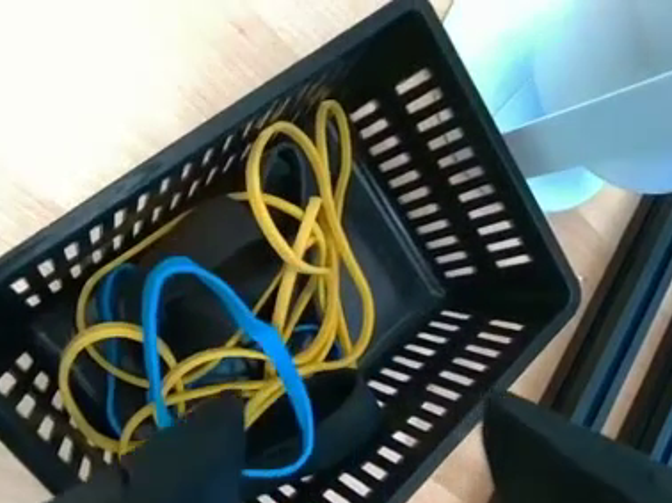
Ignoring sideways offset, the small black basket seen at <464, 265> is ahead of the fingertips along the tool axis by 11.2 cm.
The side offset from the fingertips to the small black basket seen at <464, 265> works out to 4.4 cm right.
